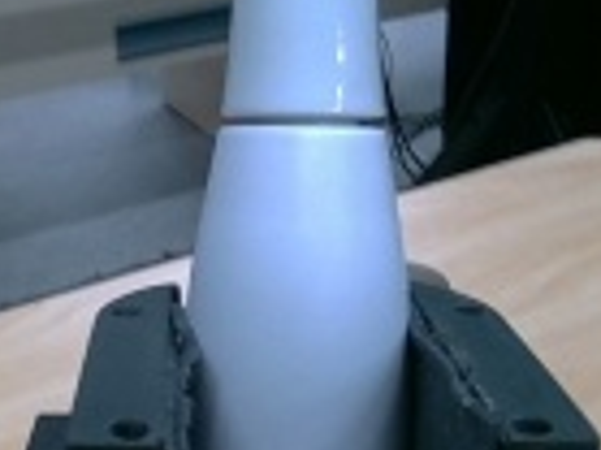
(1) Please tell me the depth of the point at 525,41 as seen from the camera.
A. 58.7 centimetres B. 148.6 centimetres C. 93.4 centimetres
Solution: B.
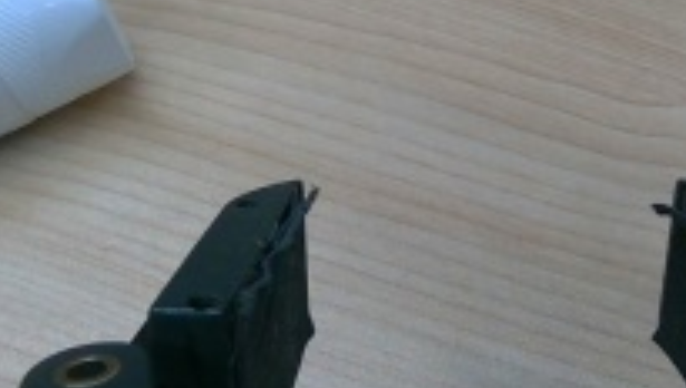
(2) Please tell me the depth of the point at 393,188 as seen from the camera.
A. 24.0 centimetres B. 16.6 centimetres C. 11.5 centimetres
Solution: B.
